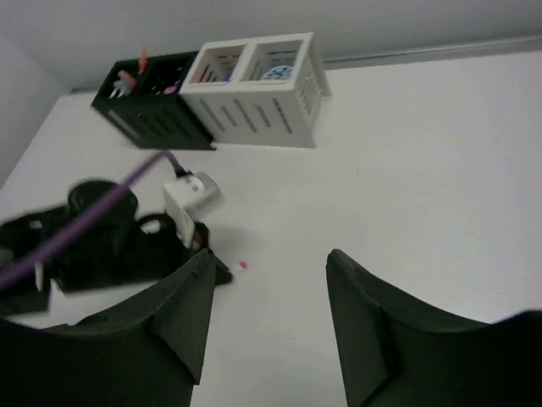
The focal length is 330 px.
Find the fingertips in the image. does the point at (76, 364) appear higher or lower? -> lower
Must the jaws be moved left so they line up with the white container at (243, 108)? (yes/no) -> yes
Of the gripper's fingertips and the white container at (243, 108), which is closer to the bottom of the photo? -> the gripper's fingertips
